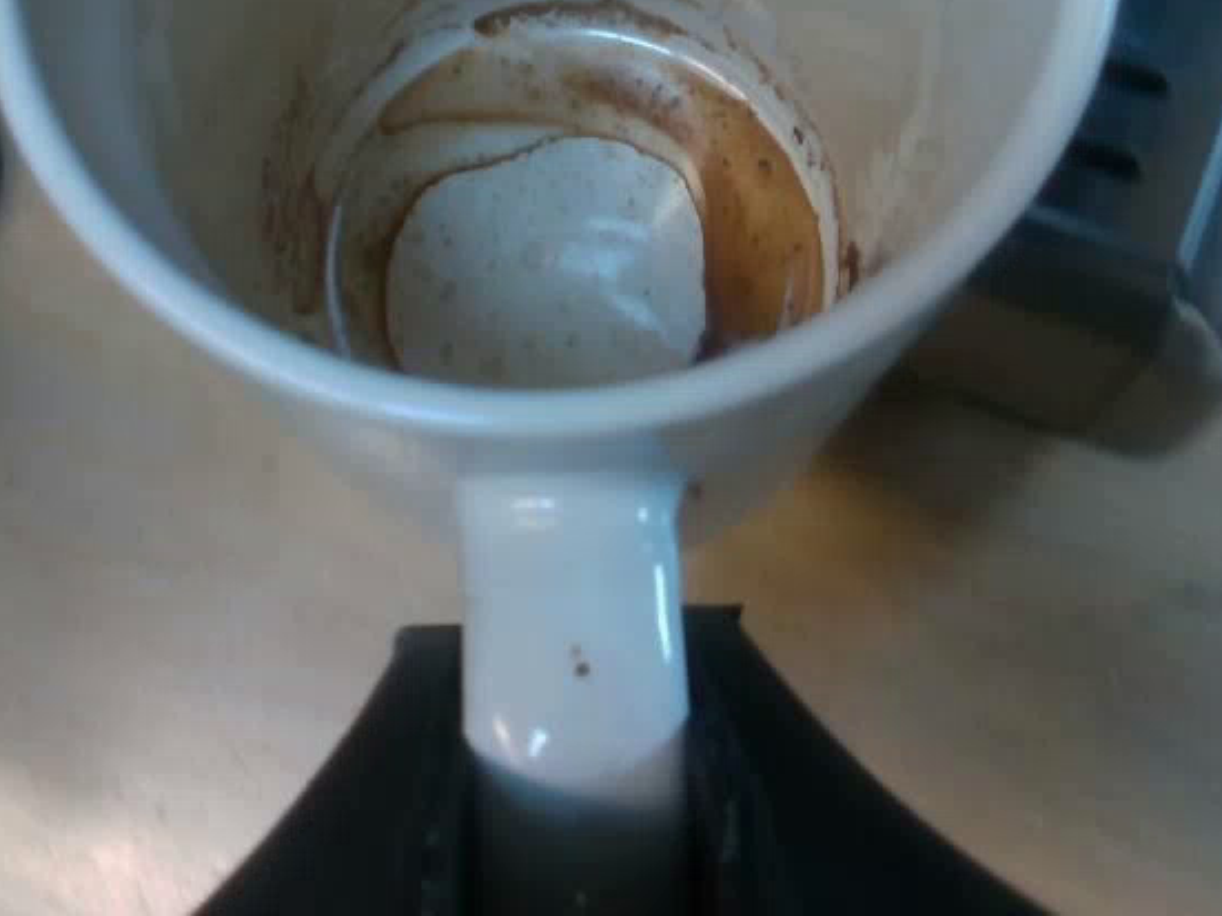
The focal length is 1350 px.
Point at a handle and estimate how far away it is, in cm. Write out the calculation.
Location: (575, 650)
Endpoints: (463, 697), (685, 692)
Apparent size = √((685 − 463)² + (697 − 692)²) = 222 px
True size ≈ 1.5 cm
Distance from the camera = focal length × true size ÷ apparent size = 1350 × 1.5 ÷ 222 = 9.1 cm
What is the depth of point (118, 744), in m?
0.299
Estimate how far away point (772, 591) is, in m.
0.293
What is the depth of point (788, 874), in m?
0.073
